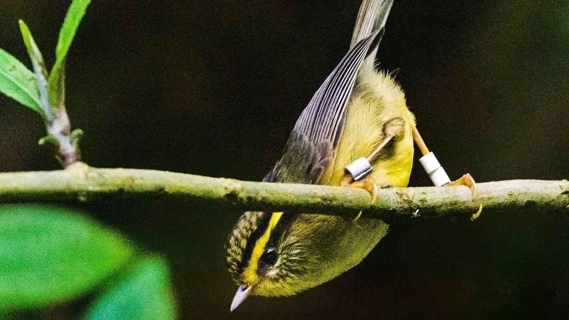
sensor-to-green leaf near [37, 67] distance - 0.130 m
